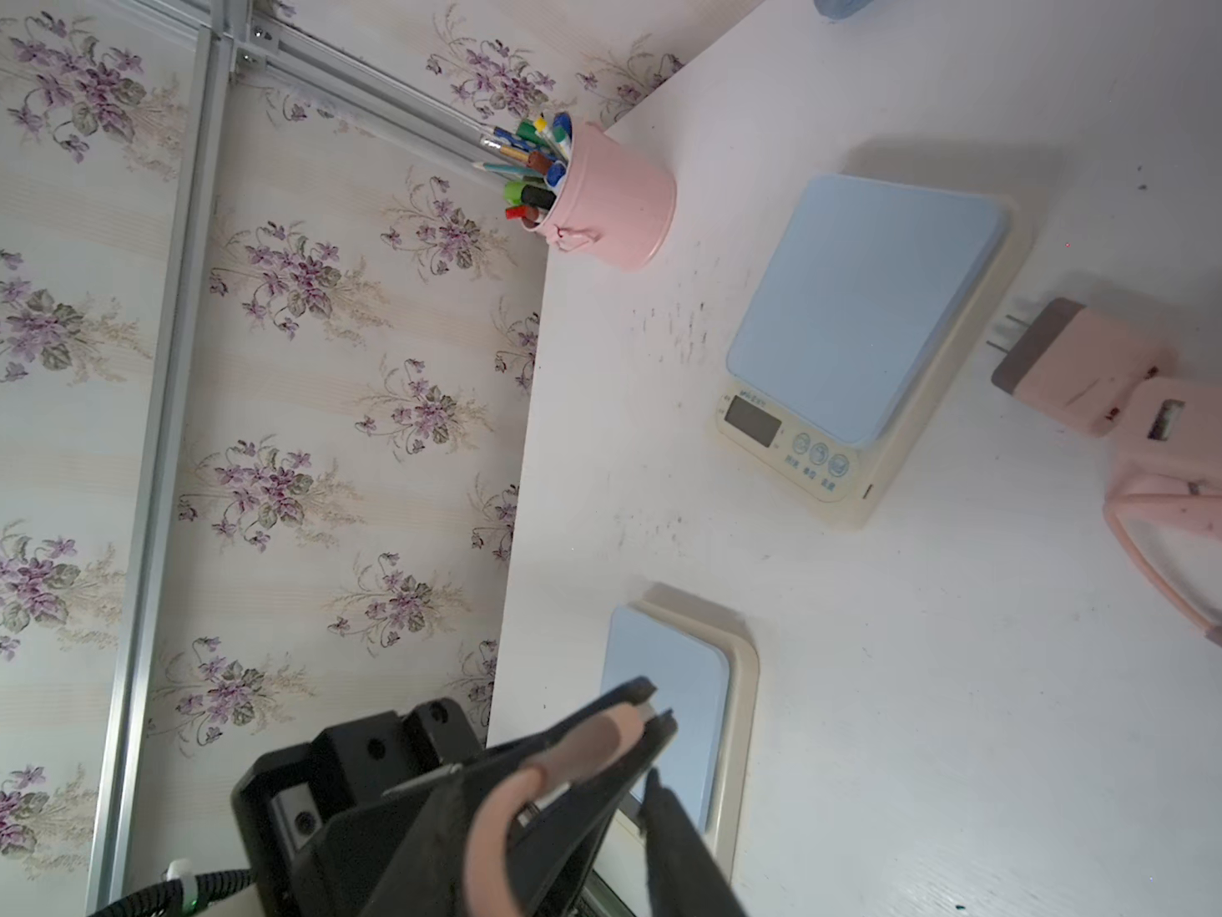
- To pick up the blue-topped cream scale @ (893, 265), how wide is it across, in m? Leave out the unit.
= 0.128
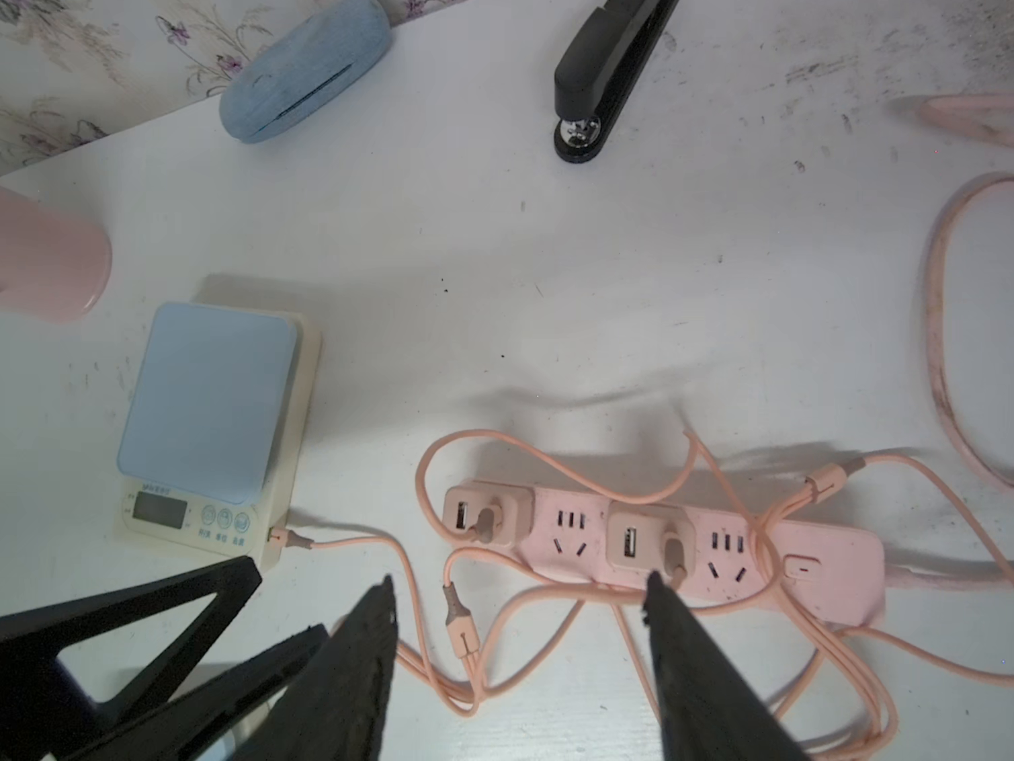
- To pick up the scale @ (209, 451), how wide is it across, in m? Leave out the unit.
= 0.133
